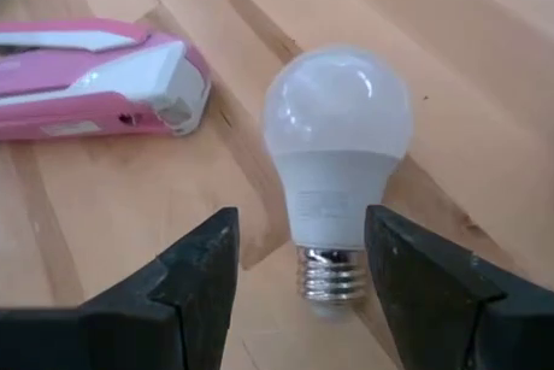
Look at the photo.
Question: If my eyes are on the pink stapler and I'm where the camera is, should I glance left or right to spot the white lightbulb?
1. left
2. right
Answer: 2

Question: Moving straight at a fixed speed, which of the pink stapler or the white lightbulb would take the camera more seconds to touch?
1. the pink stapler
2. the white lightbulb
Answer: 1

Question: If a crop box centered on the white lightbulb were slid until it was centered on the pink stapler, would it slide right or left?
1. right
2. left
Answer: 2

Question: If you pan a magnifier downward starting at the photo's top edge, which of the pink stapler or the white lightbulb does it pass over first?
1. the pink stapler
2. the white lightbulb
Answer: 1

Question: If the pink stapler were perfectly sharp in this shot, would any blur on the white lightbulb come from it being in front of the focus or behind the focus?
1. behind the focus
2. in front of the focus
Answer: 2

